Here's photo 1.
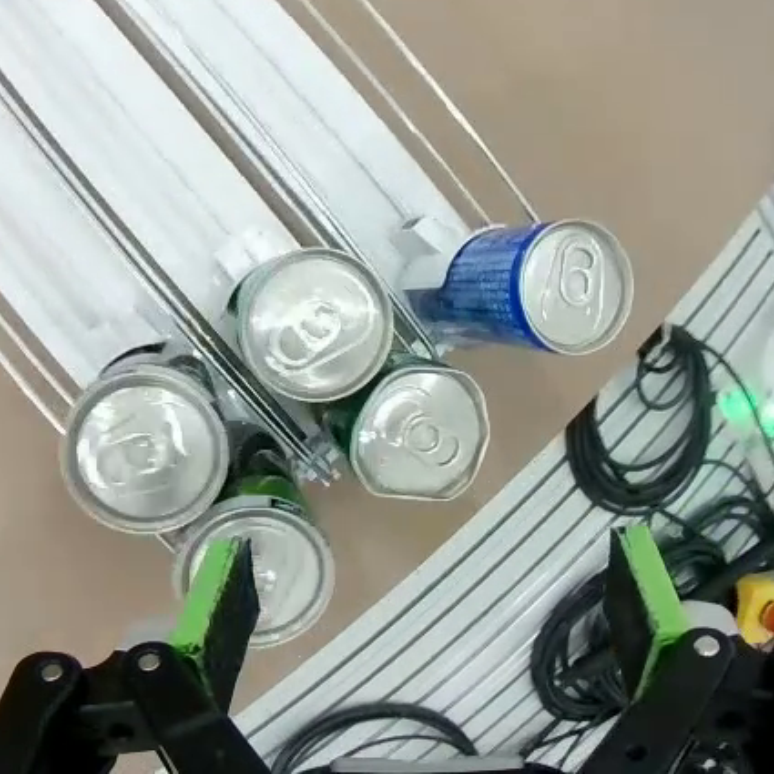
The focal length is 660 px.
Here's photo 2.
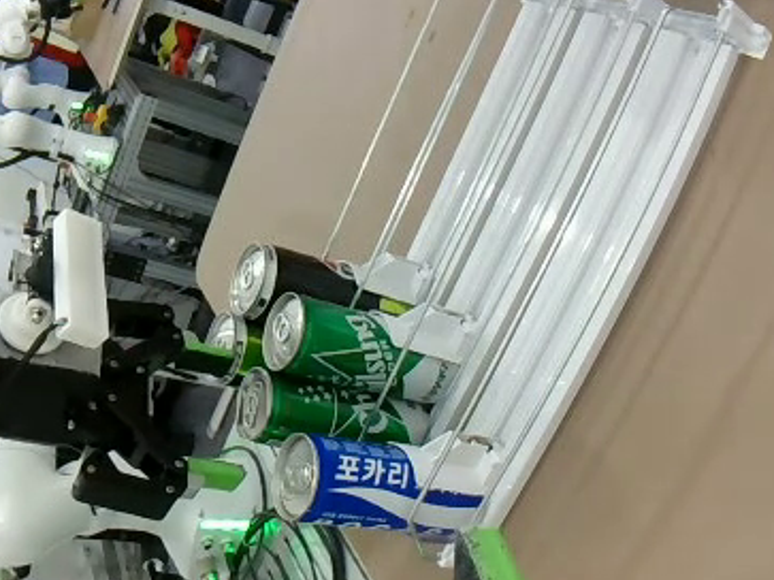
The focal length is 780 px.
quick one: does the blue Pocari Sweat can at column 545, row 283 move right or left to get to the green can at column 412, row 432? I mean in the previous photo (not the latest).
Left.
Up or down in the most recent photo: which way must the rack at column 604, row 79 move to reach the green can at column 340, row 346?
Down.
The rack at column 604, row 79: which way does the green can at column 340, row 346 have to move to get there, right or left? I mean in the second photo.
Right.
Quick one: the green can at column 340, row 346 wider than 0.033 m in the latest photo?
Yes.
